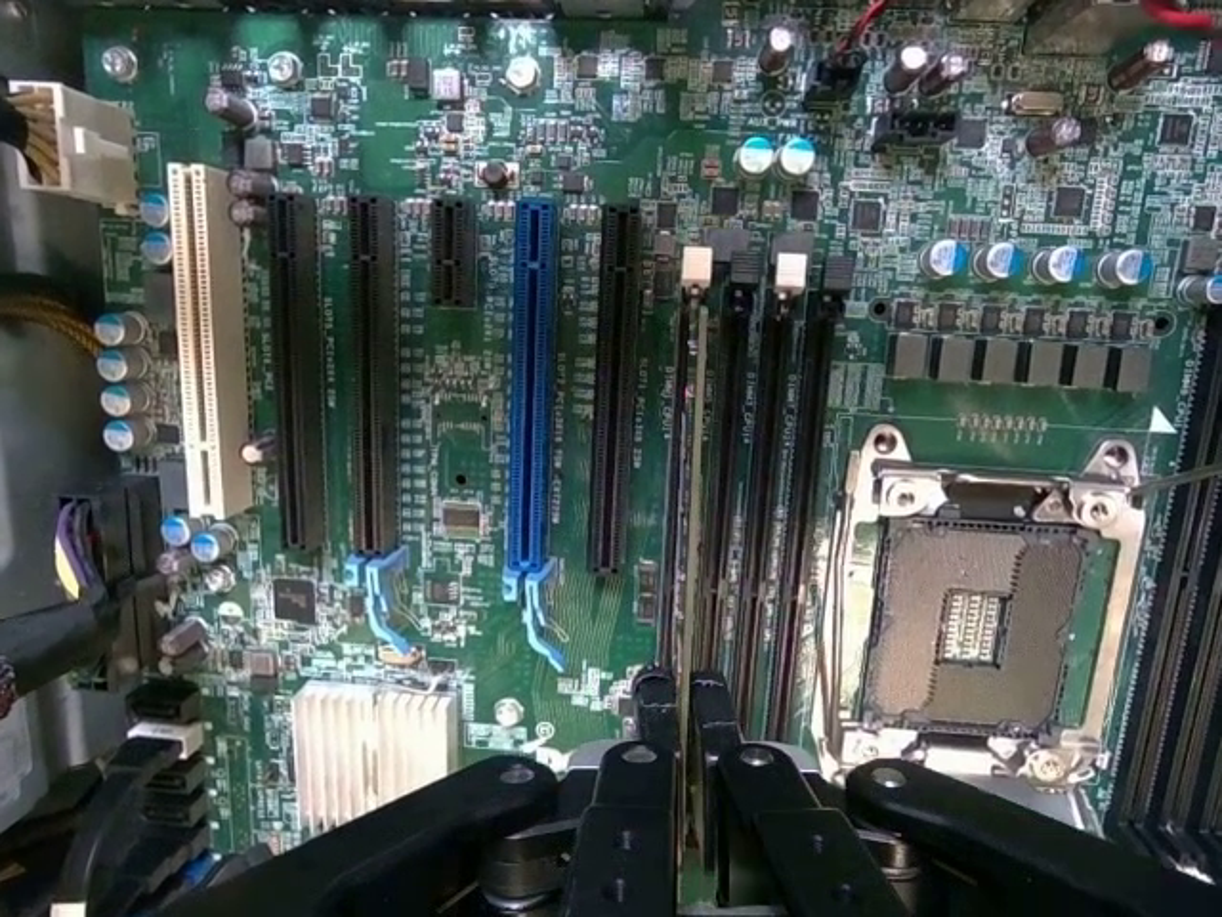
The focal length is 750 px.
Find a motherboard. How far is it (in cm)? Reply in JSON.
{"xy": [757, 342], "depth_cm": 18.3}
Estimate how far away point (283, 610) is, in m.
0.21
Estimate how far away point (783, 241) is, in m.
0.17
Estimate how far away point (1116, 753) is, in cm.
19.8
